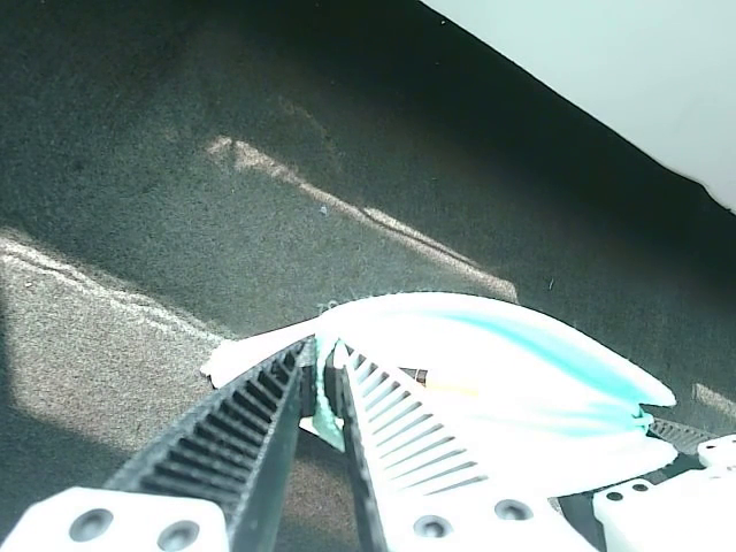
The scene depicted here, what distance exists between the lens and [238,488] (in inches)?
3.44

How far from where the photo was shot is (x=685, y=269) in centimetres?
40.8

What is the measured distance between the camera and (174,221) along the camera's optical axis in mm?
313

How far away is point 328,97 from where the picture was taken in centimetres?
35.6

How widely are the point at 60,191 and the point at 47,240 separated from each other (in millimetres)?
30

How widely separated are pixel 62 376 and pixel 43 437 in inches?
1.27

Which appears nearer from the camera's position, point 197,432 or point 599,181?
point 197,432

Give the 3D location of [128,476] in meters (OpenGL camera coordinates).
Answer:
(-0.038, -0.029, -0.082)

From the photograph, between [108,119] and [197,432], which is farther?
[108,119]

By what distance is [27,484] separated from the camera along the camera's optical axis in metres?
0.266

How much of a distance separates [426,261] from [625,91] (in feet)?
0.732

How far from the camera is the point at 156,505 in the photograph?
2.87 inches

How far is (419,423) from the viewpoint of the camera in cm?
10.5

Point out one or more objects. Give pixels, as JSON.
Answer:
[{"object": "pouch", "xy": [506, 368]}]

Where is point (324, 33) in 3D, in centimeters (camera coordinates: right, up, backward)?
(-3.0, 18.0, -36.5)

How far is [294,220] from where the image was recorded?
1.090 feet

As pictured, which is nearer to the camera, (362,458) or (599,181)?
(362,458)

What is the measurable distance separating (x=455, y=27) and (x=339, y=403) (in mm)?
357
